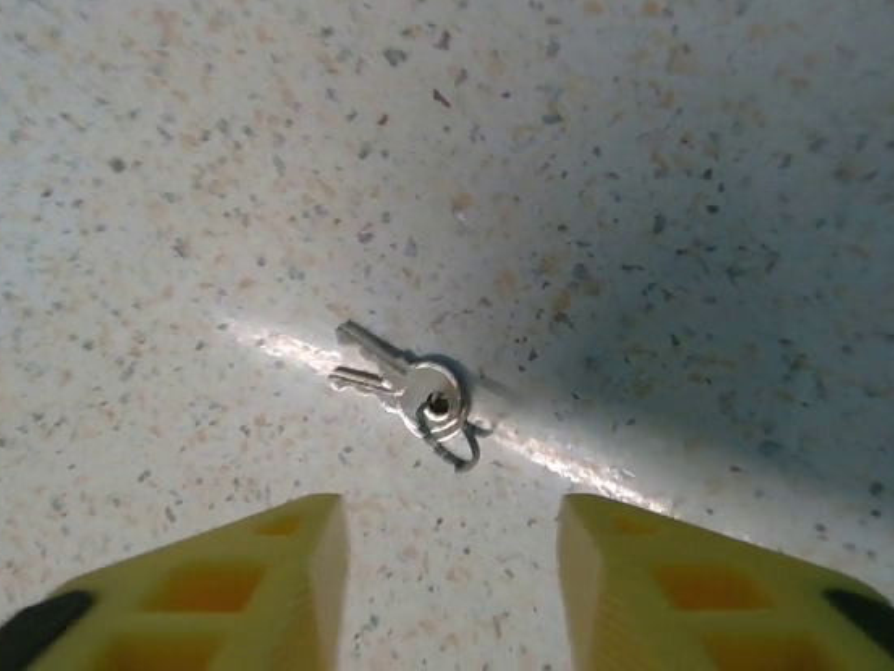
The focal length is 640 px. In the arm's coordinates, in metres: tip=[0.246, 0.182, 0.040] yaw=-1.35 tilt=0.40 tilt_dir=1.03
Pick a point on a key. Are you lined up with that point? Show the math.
Key: at (409, 393)
Going straight down, the gripper lands at: (504, 430)
Error right in the picture ≈ -0.020 m
Error up in the picture ≈ 0.006 m
Picture right, in the arm's axes = (cos(yaw), sin(yaw)) = (cos(-1.35), sin(-1.35)) = (0.219, -0.976)
Picture up, in the arm's axes = (-sin(yaw), cos(yaw)) = (0.976, 0.219)
Move = error right * picture right + error up * picture up = -0.020 * (0.219, -0.976) + 0.006 * (0.976, 0.219) = (0.001, 0.021) m
New position = tip + move = (0.246, 0.182) + (0.001, 0.021) = (0.247, 0.203) m
Distance to move = sqrt(0.001^2 + 0.021^2) = 0.021 m
Lined up (within 0.02 m)? 0.021 >= 0.02, so no
